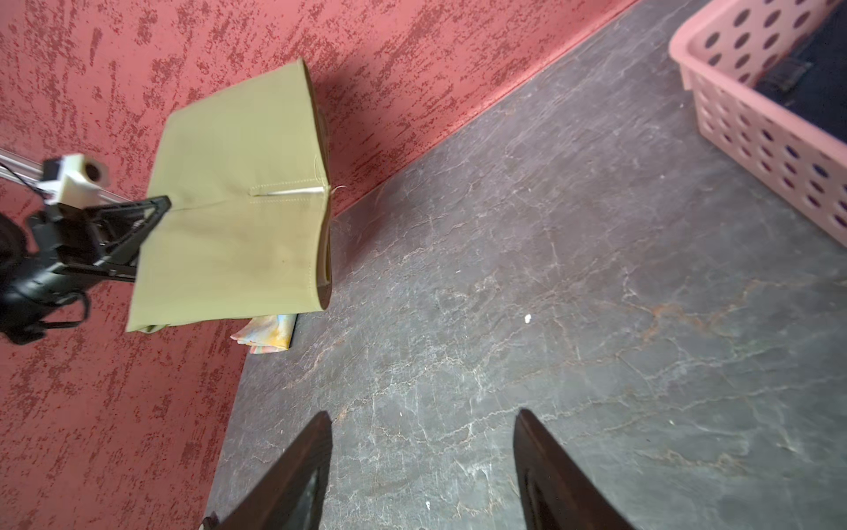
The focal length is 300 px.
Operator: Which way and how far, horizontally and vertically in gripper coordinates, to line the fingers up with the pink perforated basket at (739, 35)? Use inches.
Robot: It's 8 in right and 5 in up in the gripper's frame.
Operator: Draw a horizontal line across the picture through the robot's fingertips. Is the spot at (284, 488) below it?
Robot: Yes.
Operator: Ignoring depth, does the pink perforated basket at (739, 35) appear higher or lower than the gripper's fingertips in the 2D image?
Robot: In the 2D image, the pink perforated basket at (739, 35) appears higher than the gripper's fingertips.
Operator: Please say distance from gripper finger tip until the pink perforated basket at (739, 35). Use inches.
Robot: Close to 11 in.
